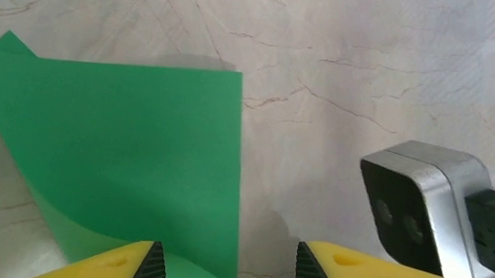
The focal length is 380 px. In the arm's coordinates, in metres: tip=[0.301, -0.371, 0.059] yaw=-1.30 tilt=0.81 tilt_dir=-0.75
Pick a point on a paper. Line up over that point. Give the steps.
Paper: at (138, 146)
Spot straight below the gripper: (150, 222)
Gap right in the image ≈ -0.004 m
Gap up in the image ≈ 0.025 m
Image right, in the arm's axes = (cos(yaw), sin(yaw)) = (cos(-1.30), sin(-1.30)) = (0.267, -0.964)
Image up, in the arm's axes = (-sin(yaw), cos(yaw)) = (0.964, 0.267)
Move = gap right * image right + gap up * image up = -0.004 * (0.267, -0.964) + 0.025 * (0.964, 0.267) = (0.023, 0.011) m
Target = tip + move = (0.301, -0.371) + (0.023, 0.011) = (0.324, -0.360) m
Distance to move = sqrt(0.023^2 + 0.011^2) = 0.025 m
Already lined up (within 0.02 m)? 0.025 >= 0.02, so no
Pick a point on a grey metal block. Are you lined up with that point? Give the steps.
Grey metal block: at (423, 207)
Spot straight below the gripper: (150, 222)
Gap right in the image ≈ 0.060 m
Gap up in the image ≈ 0.006 m
Image right, in the arm's axes = (cos(yaw), sin(yaw)) = (cos(-1.30), sin(-1.30)) = (0.267, -0.964)
Image up, in the arm's axes = (-sin(yaw), cos(yaw)) = (0.964, 0.267)
Move = gap right * image right + gap up * image up = 0.060 * (0.267, -0.964) + 0.006 * (0.964, 0.267) = (0.022, -0.056) m
Target = tip + move = (0.301, -0.371) + (0.022, -0.056) = (0.323, -0.427) m
Distance to move = sqrt(0.022^2 + (-0.056)^2) = 0.060 m
Lined up (within 0.02 m)? 0.060 >= 0.02, so no
